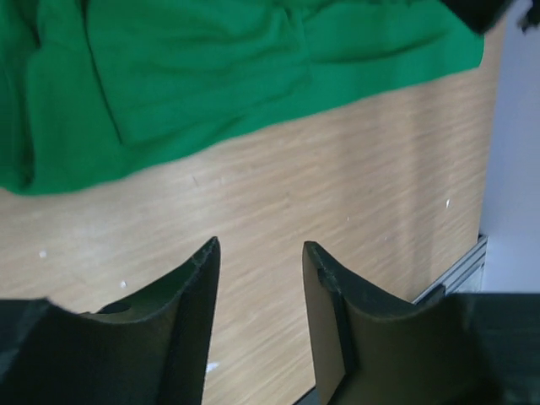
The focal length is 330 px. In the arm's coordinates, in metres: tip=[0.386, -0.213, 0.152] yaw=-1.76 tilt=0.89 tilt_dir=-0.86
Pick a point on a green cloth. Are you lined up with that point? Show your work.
Green cloth: pixel (116, 88)
Where the gripper would land if lowered vertically: (154, 196)
Offset right in the image ≈ -0.024 m
Offset up in the image ≈ 0.077 m
Image right, in the arm's axes = (cos(yaw), sin(yaw)) = (cos(-1.76), sin(-1.76)) = (-0.188, -0.982)
Image up, in the arm's axes = (-sin(yaw), cos(yaw)) = (0.982, -0.188)
Move = offset right * image right + offset up * image up = -0.024 * (-0.188, -0.982) + 0.077 * (0.982, -0.188) = (0.080, 0.009) m
Target = tip + move = (0.386, -0.213) + (0.080, 0.009) = (0.466, -0.204) m
Distance to move = sqrt(0.080^2 + 0.009^2) = 0.081 m
Lined up (within 0.02 m)? 0.081 >= 0.02, so no
